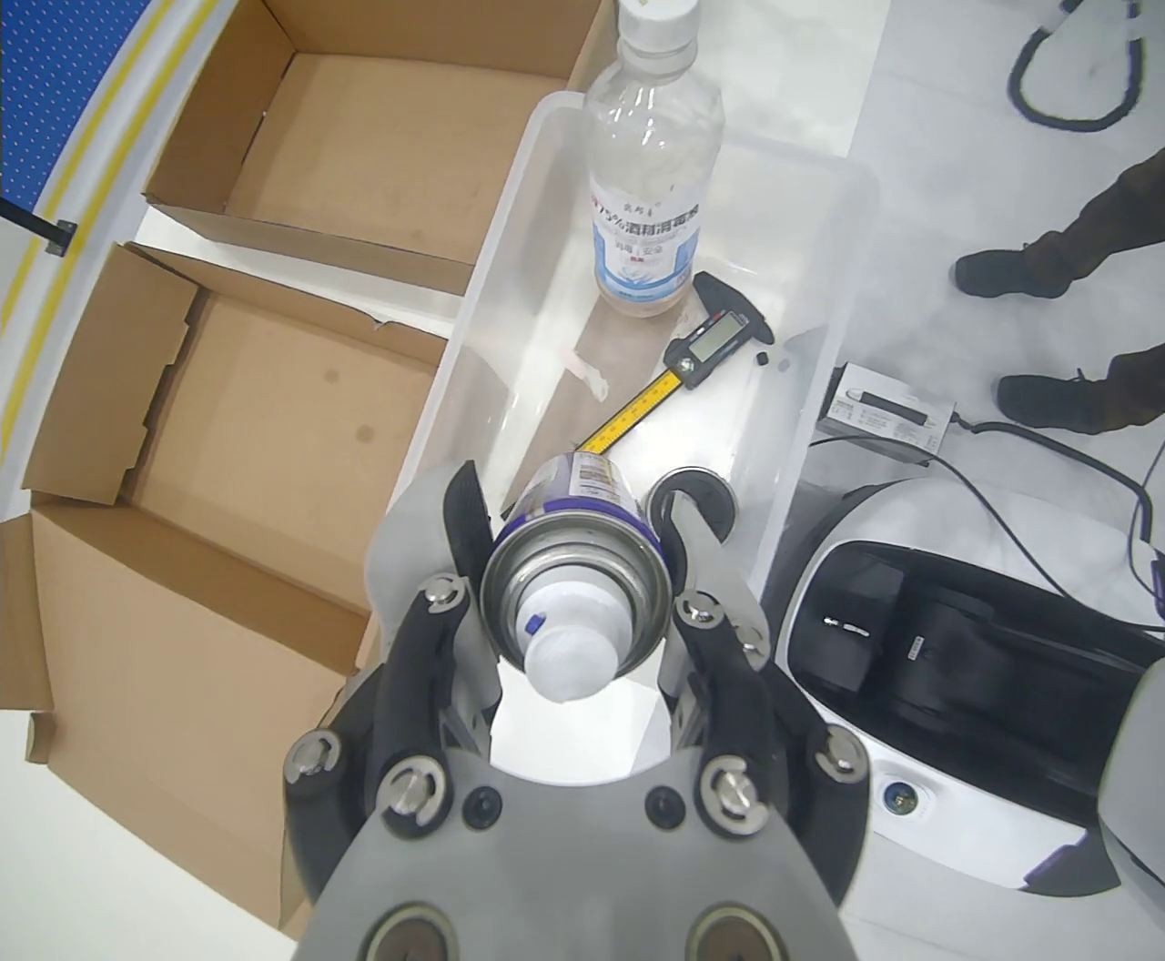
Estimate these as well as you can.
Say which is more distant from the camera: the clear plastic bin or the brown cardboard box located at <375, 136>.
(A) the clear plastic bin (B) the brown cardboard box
(B)
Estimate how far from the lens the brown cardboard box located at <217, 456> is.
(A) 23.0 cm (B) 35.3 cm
(B)
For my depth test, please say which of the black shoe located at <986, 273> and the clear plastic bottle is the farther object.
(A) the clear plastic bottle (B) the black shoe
(B)
